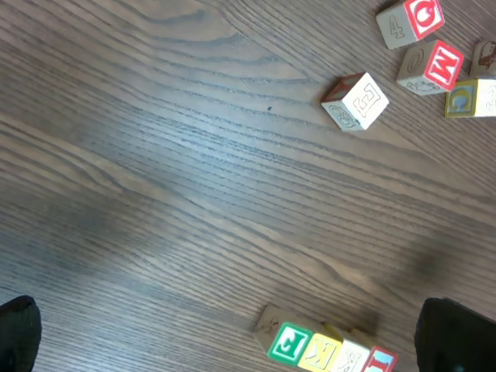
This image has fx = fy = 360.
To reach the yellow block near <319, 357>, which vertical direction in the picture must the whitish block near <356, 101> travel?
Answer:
down
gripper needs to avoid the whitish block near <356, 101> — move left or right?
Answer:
left
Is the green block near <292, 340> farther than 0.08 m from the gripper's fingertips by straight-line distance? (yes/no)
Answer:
yes
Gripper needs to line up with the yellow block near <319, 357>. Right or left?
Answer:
right
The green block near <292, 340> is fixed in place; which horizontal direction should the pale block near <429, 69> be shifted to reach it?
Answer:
left
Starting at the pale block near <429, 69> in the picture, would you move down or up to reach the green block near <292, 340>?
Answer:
down
